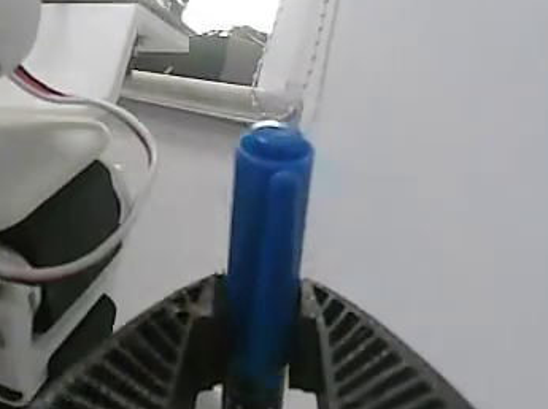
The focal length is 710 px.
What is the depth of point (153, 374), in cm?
10.0
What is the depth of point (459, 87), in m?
0.518
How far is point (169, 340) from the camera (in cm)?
10.8
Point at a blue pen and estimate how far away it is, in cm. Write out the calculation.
Pixel: (275, 151)
Opposite edges: (227, 323), (294, 329)
Span in the image = √((294 − 227)² + (329 − 323)²) = 67 px
Actual span ≈ 1.1 cm
Depth = focal length × actual span ÷ span in the image = 710 × 1.1 ÷ 67 = 11.7 cm
